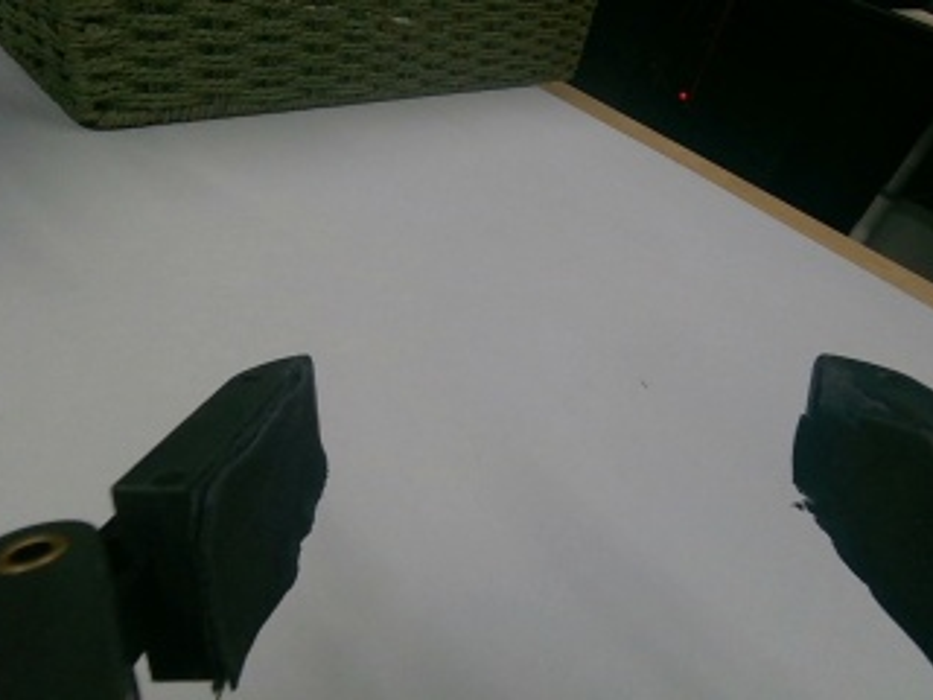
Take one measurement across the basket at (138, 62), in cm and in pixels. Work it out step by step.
Physical size ~ 36.2 cm
Opposite edges: (21, 64), (575, 64)
Size in pixels = 575 - 21 = 554 px
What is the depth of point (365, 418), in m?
0.20
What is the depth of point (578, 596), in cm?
17.3
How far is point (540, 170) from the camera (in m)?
0.38
